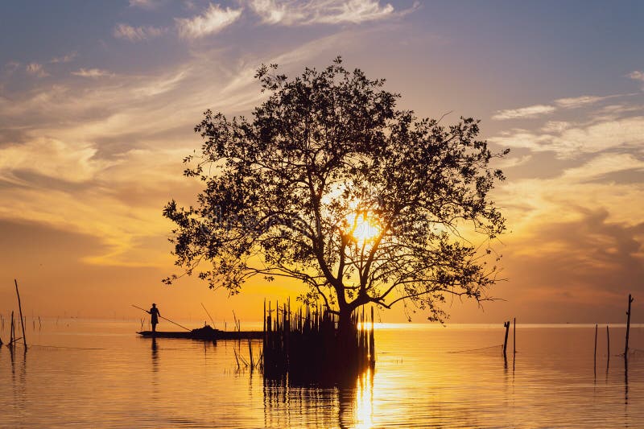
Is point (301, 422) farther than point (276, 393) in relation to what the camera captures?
No

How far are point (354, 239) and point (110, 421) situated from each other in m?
15.2

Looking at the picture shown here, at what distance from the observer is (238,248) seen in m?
33.8

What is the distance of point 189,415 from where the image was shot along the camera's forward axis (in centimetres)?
2223

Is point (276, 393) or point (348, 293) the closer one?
point (276, 393)

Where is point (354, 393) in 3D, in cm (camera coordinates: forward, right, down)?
(2759, 116, 637)

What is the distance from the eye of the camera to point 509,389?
1230 inches

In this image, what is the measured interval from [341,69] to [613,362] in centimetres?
3212

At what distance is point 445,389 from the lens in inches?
1200

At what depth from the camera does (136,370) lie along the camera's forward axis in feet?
125

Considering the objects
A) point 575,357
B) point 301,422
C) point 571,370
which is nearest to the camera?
point 301,422

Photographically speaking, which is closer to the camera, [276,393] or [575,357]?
[276,393]

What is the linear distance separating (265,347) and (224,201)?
21.3 ft

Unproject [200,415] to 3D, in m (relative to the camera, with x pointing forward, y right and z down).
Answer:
(22.23, -3.48, 5.78)

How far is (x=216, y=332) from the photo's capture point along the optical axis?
67438 millimetres

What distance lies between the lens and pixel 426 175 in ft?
109

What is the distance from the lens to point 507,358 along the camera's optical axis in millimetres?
56531

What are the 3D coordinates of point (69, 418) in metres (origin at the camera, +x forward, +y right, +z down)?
(21.48, -7.00, 5.67)

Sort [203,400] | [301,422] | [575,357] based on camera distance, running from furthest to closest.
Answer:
[575,357] > [203,400] > [301,422]

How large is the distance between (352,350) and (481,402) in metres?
8.34

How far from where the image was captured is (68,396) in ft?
88.0

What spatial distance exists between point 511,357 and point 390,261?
27.5 metres

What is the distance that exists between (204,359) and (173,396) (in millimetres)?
19446
